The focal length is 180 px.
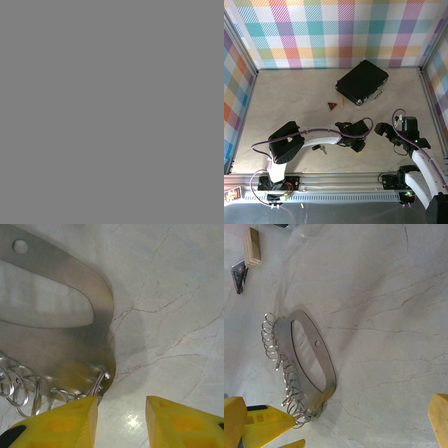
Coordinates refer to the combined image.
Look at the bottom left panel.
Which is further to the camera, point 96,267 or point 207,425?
point 96,267

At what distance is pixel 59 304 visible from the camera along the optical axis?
4.28 inches

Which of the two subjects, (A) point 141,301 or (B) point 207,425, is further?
(A) point 141,301

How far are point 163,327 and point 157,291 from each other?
0.02 meters

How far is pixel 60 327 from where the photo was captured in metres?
0.11

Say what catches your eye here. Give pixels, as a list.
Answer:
- chain (11, 385)

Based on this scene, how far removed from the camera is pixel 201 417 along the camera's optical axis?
67 millimetres

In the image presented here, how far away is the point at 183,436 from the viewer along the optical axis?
5.8 cm

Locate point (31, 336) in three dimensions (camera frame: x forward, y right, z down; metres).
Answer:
(0.108, -0.047, 0.000)

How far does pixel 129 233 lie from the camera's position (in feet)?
0.36

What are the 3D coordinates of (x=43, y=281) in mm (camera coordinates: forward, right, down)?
(107, -39, -31)

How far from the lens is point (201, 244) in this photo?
4.60 inches

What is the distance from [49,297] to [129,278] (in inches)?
1.94

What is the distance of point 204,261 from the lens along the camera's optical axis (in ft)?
0.39

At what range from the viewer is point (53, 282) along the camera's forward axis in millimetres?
107

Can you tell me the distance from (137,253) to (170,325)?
49 millimetres

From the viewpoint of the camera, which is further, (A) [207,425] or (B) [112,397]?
(B) [112,397]
